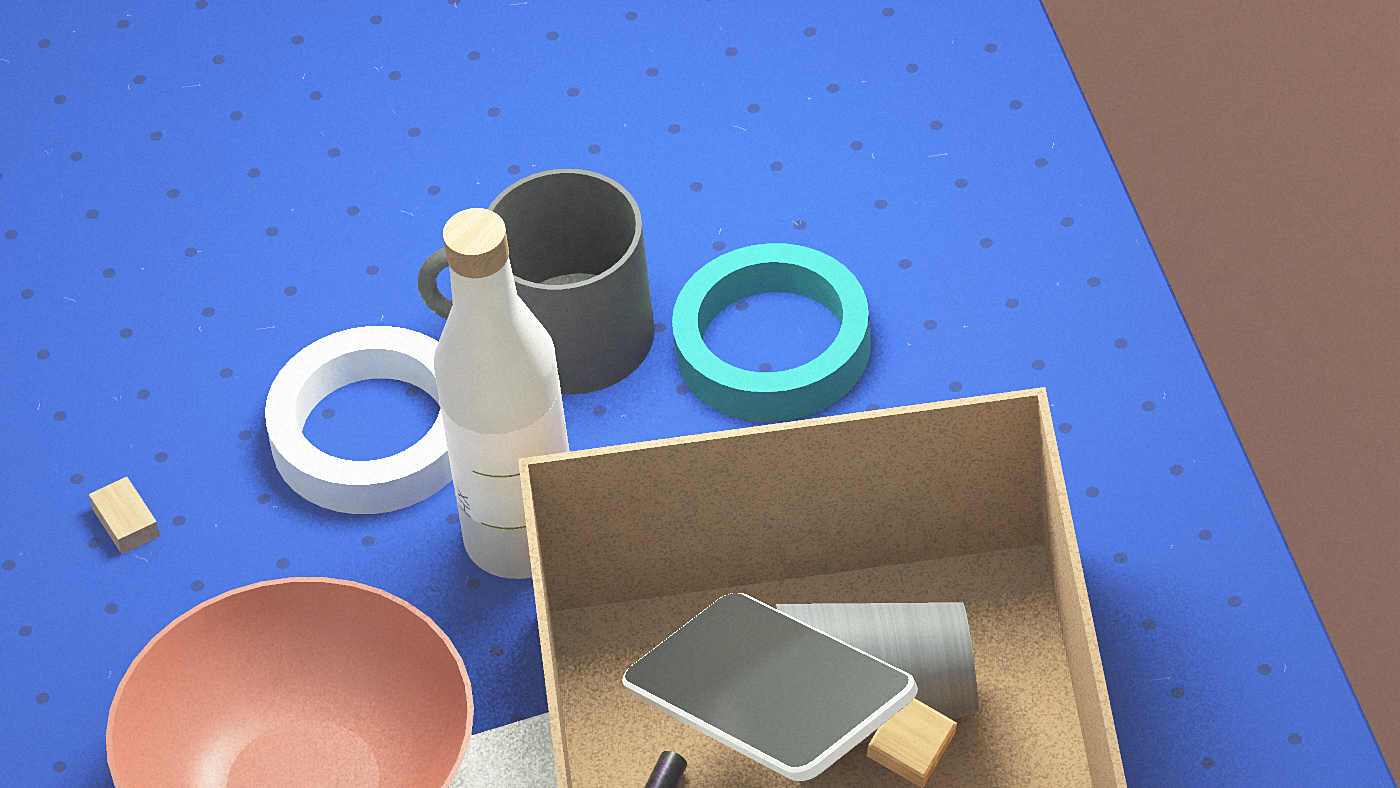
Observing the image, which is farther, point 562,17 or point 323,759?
point 562,17

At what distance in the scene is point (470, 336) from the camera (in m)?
2.70

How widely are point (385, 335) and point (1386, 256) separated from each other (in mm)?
1419

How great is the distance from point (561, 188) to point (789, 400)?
165 millimetres

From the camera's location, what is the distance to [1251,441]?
13.265 ft

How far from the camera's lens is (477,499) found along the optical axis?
9.119 feet

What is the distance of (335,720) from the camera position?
276.6 cm

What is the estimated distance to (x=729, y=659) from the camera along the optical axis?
8.745 feet

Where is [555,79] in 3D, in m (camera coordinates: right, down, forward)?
(-0.079, -0.172, 3.045)

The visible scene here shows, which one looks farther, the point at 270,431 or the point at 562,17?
the point at 562,17

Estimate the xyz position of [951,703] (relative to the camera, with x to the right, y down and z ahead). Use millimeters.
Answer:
(122, 150, 2695)

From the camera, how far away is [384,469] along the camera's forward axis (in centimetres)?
284.3

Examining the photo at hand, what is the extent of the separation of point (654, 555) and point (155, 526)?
0.874ft

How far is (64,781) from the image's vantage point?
9.055 ft

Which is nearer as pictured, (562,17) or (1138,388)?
(1138,388)

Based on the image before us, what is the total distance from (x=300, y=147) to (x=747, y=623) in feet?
1.59

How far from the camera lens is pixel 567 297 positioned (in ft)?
9.32
